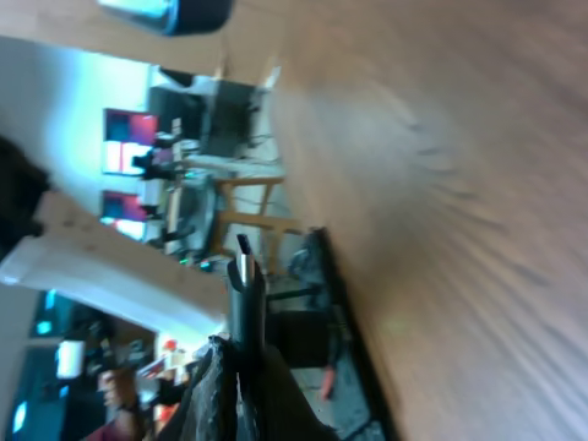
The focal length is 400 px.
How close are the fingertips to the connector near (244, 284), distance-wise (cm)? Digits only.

2.1

